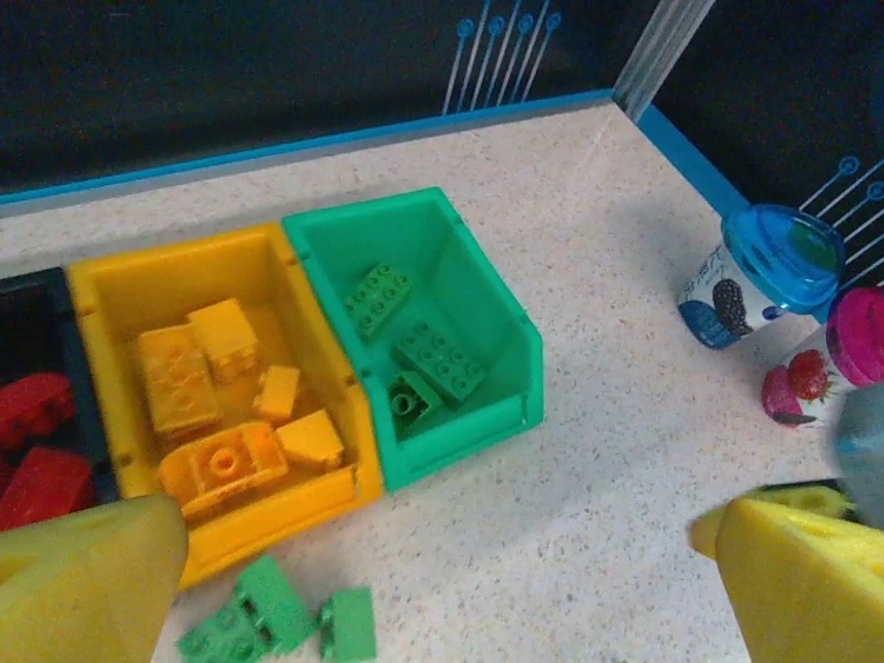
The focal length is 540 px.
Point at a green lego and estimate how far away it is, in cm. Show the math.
Position in the image: (381, 290)
Opposite edges: (359, 283), (392, 313)
Apparent span = sqrt((392 - 359)^2 + (313 - 283)^2) = 45 px
Real span: about 3.5 cm
Depth = focal length * real span / apparent span = 540 * 3.5 / 45 = 42.0 cm
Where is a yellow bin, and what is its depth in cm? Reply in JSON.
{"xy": [133, 293], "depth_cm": 32.0}
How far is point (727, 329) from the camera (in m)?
0.455
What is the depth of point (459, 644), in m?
0.313
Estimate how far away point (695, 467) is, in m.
0.414
